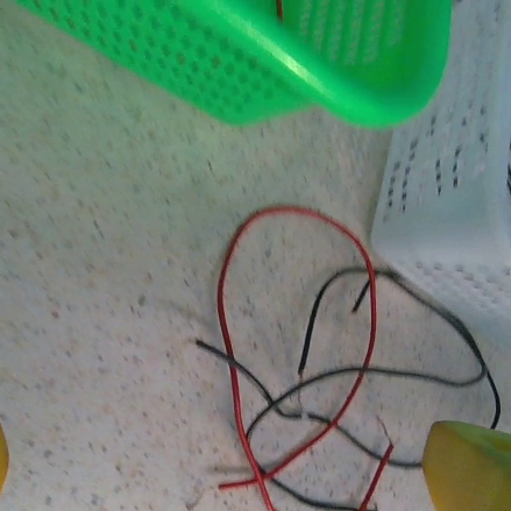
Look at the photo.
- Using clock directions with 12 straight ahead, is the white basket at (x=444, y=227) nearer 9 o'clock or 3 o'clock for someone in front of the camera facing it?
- 9 o'clock
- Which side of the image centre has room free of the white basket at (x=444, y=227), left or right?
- left
